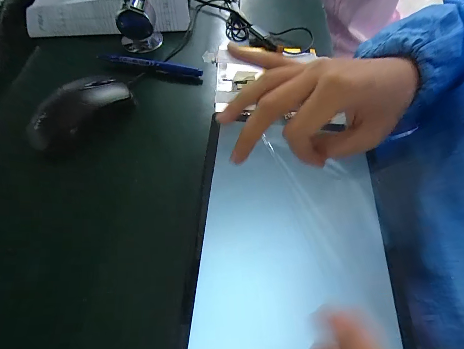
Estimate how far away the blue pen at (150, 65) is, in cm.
32.4
